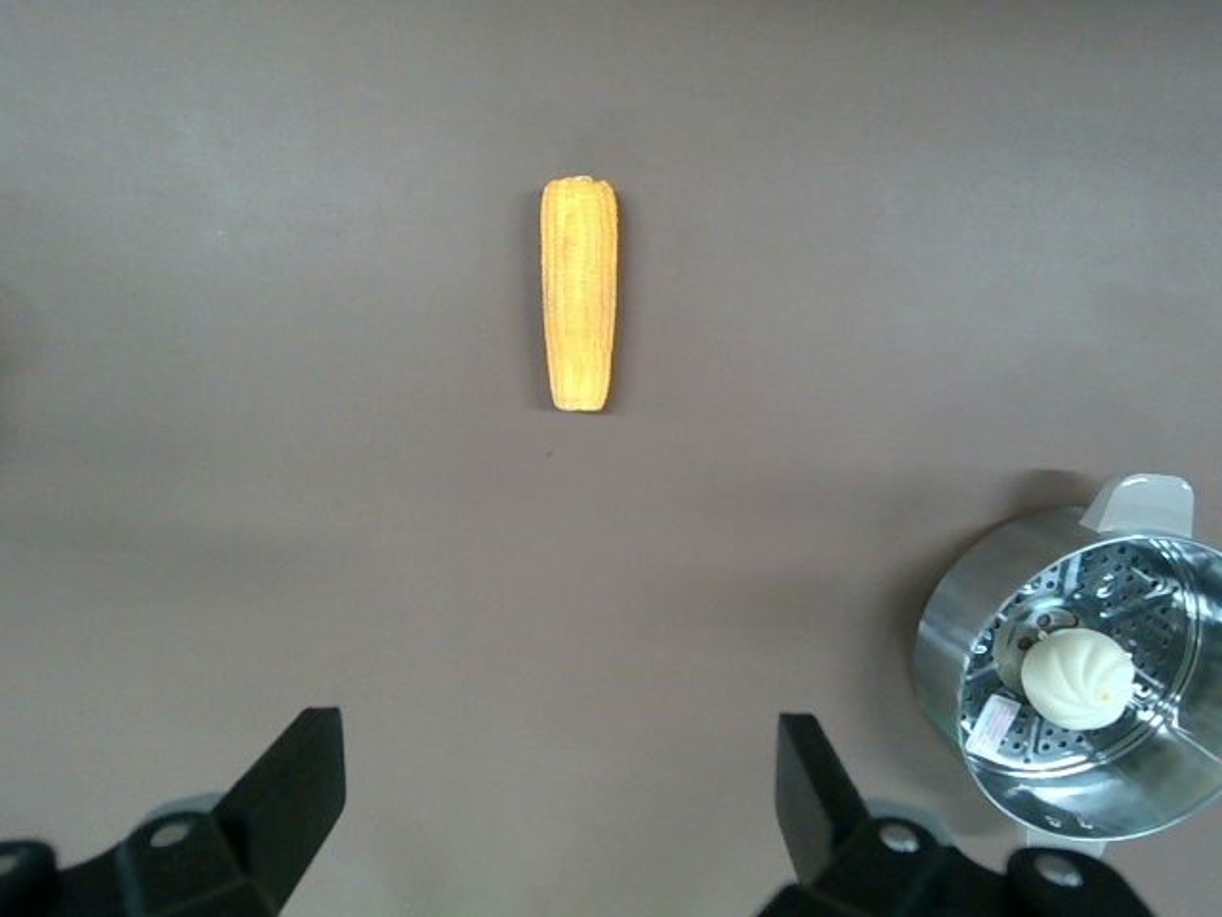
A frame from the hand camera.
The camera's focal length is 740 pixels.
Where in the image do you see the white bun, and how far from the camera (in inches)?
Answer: 1077,679, 22 inches
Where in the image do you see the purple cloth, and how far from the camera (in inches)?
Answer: Not found
